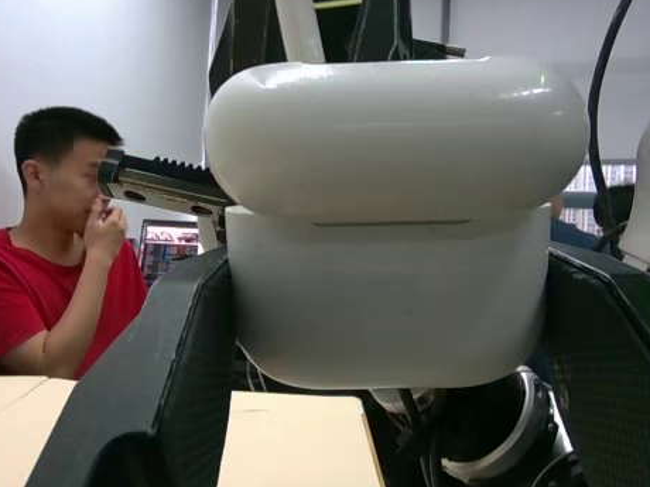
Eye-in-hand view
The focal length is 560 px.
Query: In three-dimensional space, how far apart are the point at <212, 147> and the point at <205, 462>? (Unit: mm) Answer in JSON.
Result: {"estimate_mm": 43}
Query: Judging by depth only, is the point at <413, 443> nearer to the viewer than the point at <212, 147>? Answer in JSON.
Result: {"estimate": false}
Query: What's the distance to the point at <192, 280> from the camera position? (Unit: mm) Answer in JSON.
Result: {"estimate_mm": 83}
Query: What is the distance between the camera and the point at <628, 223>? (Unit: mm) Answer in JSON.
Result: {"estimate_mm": 301}
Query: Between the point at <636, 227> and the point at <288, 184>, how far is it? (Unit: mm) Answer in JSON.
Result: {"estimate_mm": 266}
